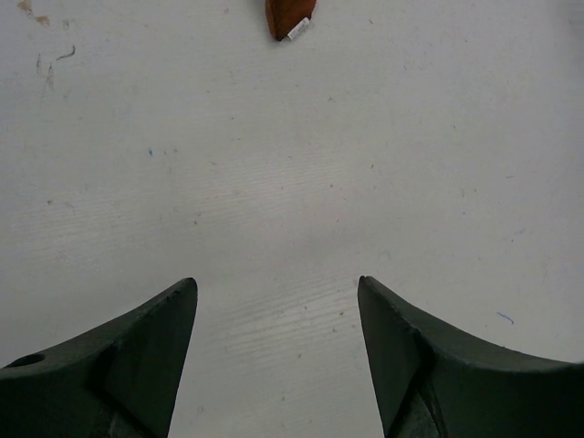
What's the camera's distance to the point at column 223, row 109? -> 28.8cm.
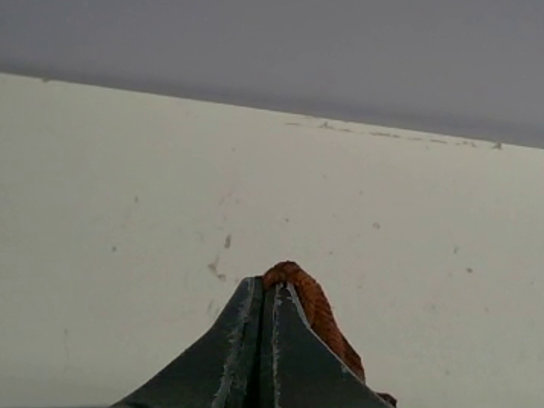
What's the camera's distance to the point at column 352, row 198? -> 65.3cm.
